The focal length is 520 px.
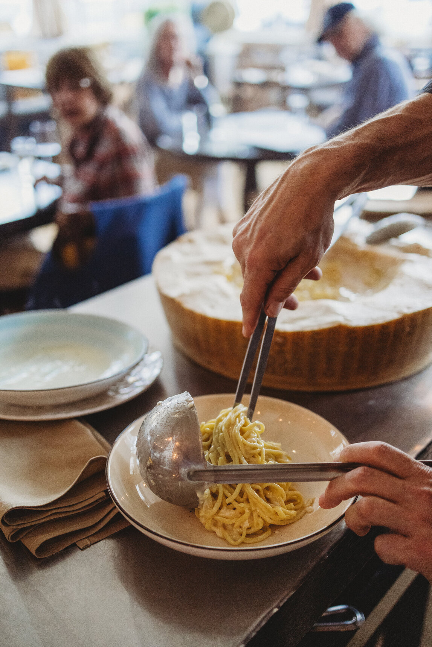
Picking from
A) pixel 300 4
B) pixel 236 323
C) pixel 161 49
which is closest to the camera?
pixel 236 323

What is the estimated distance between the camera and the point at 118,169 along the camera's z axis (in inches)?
93.7

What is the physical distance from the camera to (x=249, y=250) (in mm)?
716

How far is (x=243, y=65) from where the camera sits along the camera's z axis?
773 centimetres

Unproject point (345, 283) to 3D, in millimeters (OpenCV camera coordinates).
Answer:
(301, -93, 1212)

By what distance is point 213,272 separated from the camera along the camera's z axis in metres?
1.17

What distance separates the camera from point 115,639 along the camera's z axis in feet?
1.80

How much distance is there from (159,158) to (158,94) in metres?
0.48

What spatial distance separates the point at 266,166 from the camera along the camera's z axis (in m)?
5.69

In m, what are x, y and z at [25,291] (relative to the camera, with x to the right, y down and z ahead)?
(-0.89, -0.15, 2.43)

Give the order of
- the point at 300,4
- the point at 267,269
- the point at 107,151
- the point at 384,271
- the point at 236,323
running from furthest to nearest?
1. the point at 300,4
2. the point at 107,151
3. the point at 384,271
4. the point at 236,323
5. the point at 267,269

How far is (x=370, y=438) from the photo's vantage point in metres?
0.87

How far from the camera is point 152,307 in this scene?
4.35ft

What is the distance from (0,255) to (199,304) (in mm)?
2079

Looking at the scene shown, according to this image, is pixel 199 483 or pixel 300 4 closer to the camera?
pixel 199 483

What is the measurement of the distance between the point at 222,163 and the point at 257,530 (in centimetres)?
465

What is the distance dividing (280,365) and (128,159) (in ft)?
5.63

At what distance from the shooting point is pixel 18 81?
233 inches

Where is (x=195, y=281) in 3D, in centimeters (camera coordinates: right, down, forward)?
(-4, -9, 112)

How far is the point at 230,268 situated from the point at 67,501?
2.12ft

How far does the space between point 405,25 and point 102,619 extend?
775 centimetres

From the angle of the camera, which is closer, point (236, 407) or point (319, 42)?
point (236, 407)

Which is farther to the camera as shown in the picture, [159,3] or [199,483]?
[159,3]
